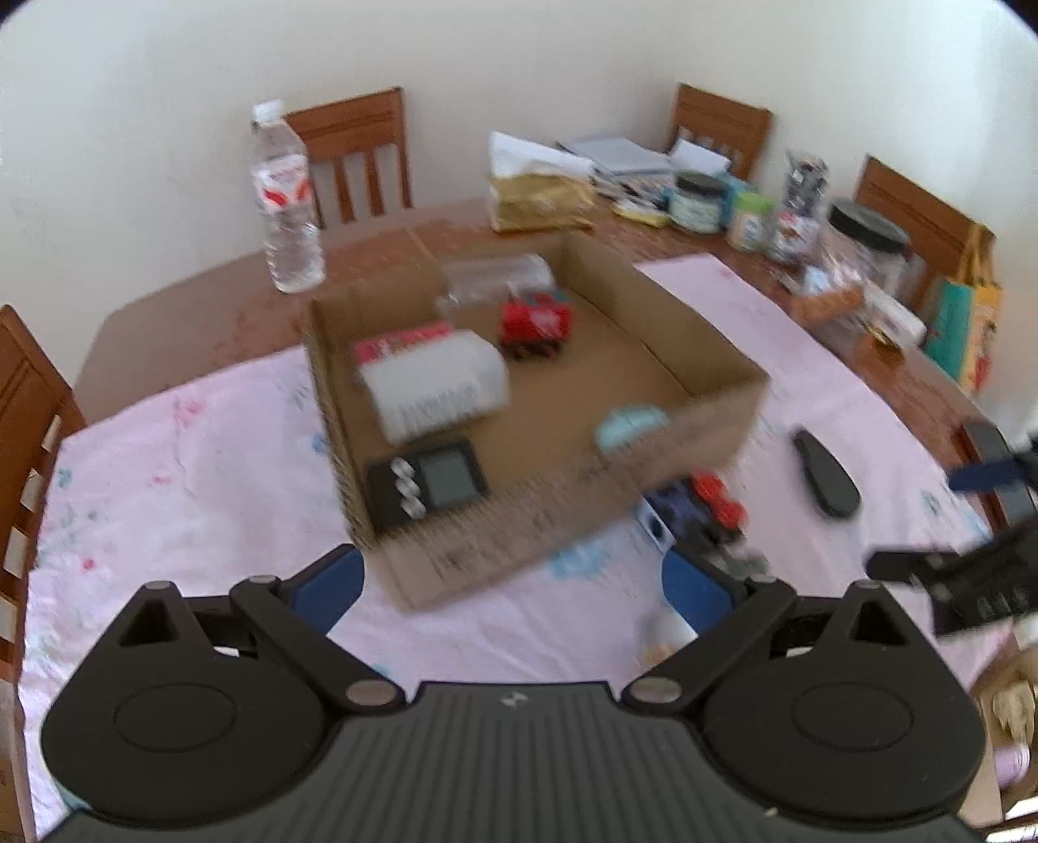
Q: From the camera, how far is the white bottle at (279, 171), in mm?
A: 394 millimeters
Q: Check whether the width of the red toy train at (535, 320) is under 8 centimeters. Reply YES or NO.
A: YES
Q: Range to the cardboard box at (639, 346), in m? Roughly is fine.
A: 0.38 meters
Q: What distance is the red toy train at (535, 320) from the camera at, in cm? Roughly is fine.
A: 35 centimeters
